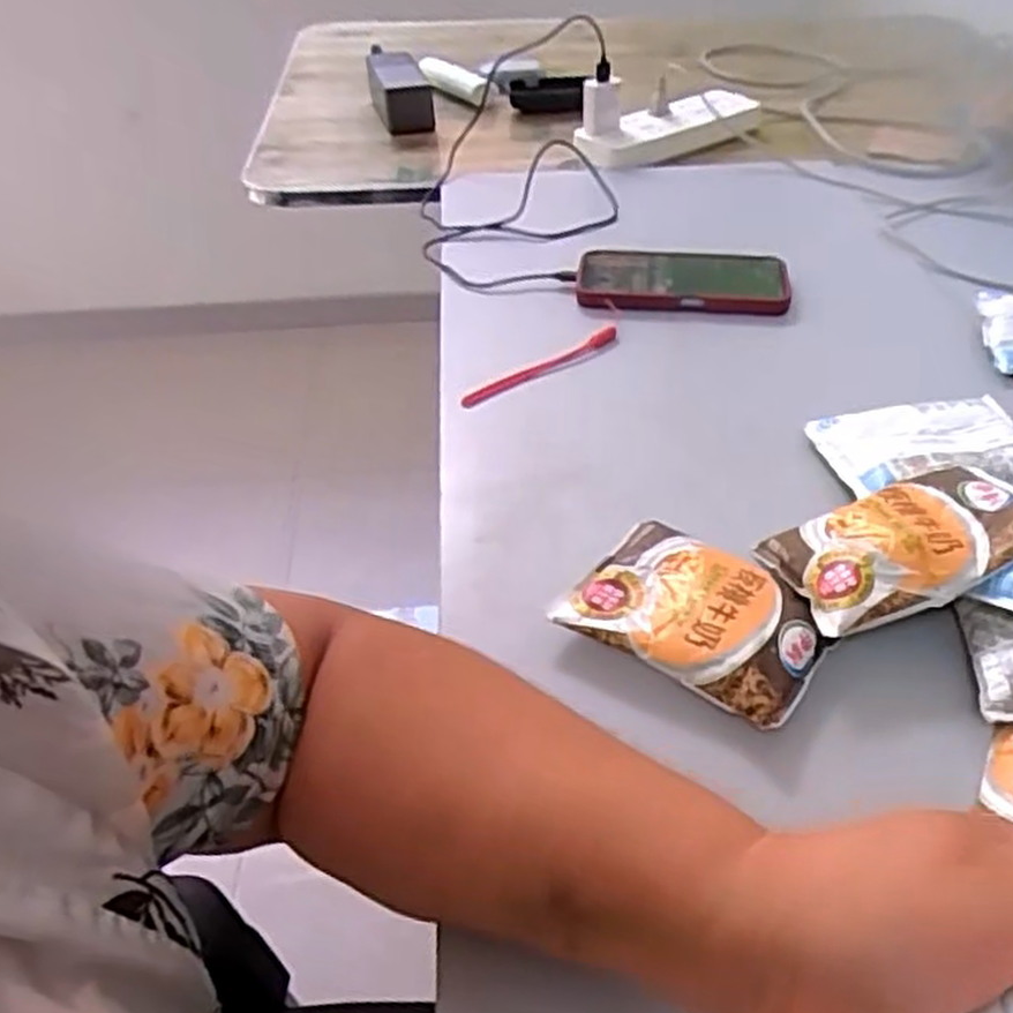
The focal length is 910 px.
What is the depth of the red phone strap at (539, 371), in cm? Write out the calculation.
Edge pixels: (462, 407), (618, 332)
Actual span ≈ 12.2 cm
Apparent span = √((618 - 462)² + (407 - 332)²) = 173 px
Depth = focal length · actual span / apparent span = 910 · 12.2 / 173 = 64.2 cm
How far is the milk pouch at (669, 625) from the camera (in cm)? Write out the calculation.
Edge pixels: (599, 562), (813, 674)
Actual span ≈ 12.0 cm
Apparent span = √((813 - 599)² + (674 - 562)²) = 242 px
Depth = focal length · actual span / apparent span = 910 · 12.0 / 242 = 45.1 cm
